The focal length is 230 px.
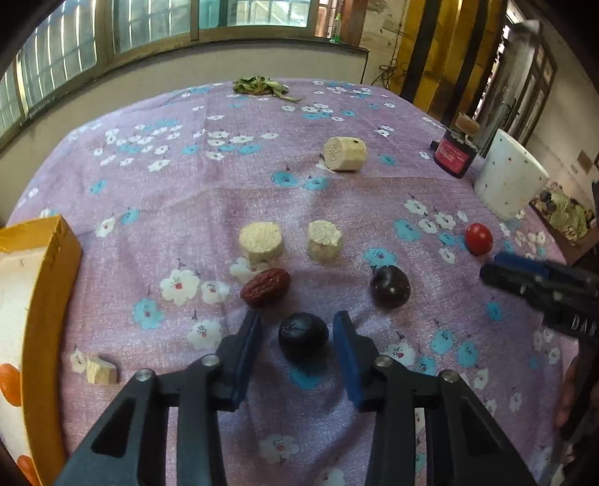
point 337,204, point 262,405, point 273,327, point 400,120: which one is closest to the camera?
point 262,405

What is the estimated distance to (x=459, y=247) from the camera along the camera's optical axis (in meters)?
0.177

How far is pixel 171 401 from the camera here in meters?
0.063

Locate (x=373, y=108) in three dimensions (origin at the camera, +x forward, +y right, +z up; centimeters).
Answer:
(36.5, 15.2, 29.3)

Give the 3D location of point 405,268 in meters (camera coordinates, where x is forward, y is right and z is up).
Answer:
(0.156, 0.081, -0.008)

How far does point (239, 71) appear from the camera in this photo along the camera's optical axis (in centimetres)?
80.3

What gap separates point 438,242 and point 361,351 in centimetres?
14.7

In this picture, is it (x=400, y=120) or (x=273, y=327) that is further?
(x=400, y=120)

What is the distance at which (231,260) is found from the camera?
0.474 ft

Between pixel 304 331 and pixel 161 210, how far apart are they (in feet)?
0.490

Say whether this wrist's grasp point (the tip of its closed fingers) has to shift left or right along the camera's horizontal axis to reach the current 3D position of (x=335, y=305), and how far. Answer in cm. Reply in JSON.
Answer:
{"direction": "right", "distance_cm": 2.4}

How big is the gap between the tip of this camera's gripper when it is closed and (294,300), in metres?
0.010

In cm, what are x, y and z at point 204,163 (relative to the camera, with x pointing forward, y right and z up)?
(20.4, -9.0, 9.4)

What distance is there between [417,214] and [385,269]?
9.8 centimetres

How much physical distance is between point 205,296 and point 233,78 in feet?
3.757

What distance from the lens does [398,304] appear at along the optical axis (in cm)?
12.8

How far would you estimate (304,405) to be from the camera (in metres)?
0.102

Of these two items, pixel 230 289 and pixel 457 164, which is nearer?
pixel 230 289

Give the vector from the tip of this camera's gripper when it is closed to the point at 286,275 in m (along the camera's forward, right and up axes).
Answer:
(0.003, -0.005, 0.024)

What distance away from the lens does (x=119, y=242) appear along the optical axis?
145mm

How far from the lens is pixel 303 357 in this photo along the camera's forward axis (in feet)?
0.368

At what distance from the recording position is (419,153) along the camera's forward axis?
0.910 feet

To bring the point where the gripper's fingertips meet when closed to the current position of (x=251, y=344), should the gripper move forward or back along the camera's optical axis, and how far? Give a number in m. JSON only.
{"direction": "back", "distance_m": 0.037}

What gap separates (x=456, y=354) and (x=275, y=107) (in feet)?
1.264

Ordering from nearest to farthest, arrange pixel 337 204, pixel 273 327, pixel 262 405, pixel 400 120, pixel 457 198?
pixel 262 405 → pixel 273 327 → pixel 337 204 → pixel 457 198 → pixel 400 120

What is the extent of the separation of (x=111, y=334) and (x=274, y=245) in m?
0.123

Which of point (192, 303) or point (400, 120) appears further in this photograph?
point (400, 120)
